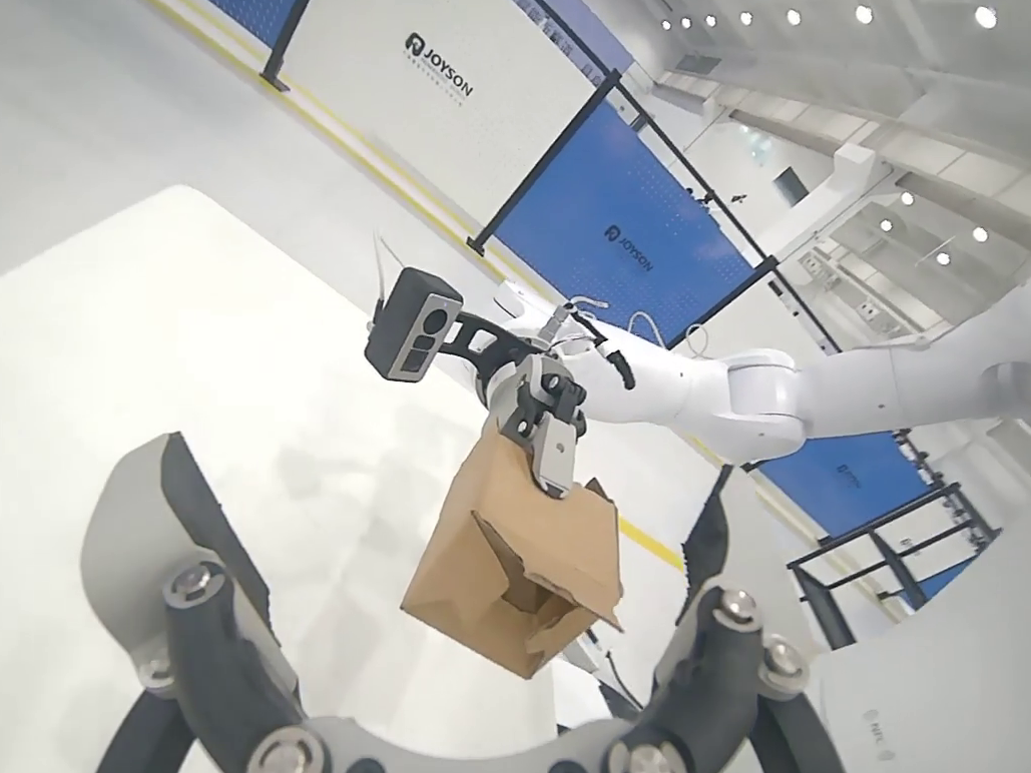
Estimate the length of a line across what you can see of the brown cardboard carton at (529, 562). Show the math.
True size ≈ 9.9 cm
Opposite edges: (479, 652), (571, 490)
Size in pixels = √((571 - 479)² + (652 - 490)²) = 186 px
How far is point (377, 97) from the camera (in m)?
2.527
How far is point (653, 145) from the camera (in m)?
4.230
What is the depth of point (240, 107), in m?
2.131
